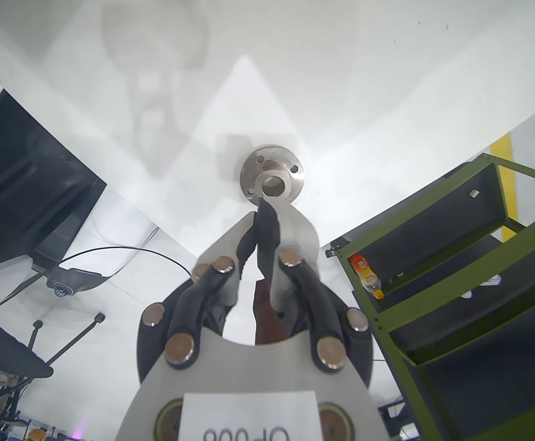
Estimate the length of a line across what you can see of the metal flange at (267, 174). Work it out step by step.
Physical size ≈ 5.6 cm
Opposite edges: (239, 177), (303, 171)
Size in pixels = sqrt((303 - 239)^2 + (177 - 171)^2) = 64 px
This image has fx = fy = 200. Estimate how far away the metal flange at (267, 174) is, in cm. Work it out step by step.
Distance = focal length * physical size / size in pixels = 200 * 5.6 / 64 = 17.5 cm
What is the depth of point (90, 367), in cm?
153.7
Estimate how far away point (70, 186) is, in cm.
52.8
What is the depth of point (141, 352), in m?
0.061
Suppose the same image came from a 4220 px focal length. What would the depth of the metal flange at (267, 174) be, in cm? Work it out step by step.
Distance = focal length * physical size / size in pixels = 4220 * 5.6 / 64 = 369.2 cm
